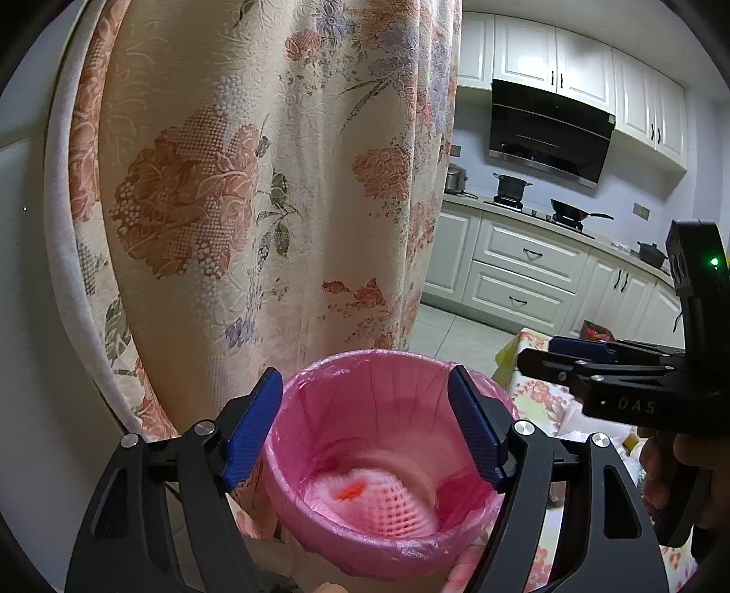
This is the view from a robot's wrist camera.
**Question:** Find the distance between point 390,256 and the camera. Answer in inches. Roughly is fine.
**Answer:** 14

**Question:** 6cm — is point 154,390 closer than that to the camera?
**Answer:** no

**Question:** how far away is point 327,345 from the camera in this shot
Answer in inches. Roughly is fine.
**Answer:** 14

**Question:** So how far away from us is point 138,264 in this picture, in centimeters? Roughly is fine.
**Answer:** 11

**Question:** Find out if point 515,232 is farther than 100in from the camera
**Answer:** no

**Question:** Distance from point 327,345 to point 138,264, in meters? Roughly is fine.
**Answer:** 0.28

